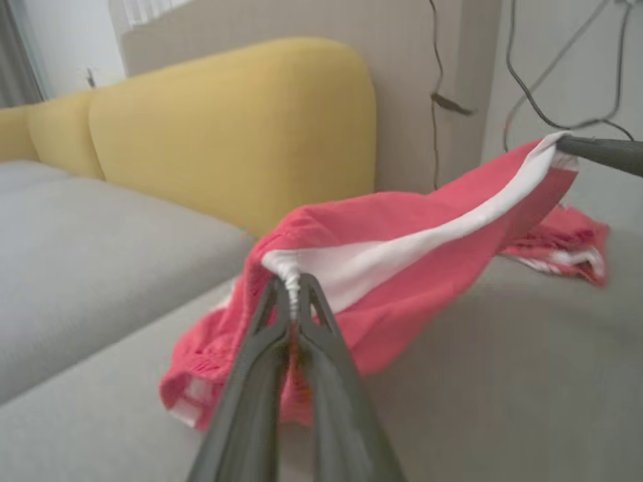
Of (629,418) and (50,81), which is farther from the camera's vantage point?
(50,81)

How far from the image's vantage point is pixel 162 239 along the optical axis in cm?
59.7

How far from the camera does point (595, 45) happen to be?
664 mm

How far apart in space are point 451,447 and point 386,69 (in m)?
0.751

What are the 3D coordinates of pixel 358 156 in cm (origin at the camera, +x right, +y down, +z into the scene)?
(8.0, -18.3, 73.6)

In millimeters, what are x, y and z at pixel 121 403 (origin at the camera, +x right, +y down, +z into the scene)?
(-159, 130, 240)

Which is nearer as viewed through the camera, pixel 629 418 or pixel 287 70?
pixel 629 418

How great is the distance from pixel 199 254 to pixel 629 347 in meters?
0.561

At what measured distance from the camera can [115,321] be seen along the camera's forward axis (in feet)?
1.446

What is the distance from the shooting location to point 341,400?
0.205ft

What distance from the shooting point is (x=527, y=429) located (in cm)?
21.7

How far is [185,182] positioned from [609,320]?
85.7 cm

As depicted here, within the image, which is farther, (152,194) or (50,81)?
(50,81)

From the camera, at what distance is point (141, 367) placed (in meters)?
0.278

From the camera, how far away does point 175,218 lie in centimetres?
71.7

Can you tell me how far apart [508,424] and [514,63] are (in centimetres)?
78.9

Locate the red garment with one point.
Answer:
(411,294)

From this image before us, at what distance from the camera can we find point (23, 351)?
36.7 cm
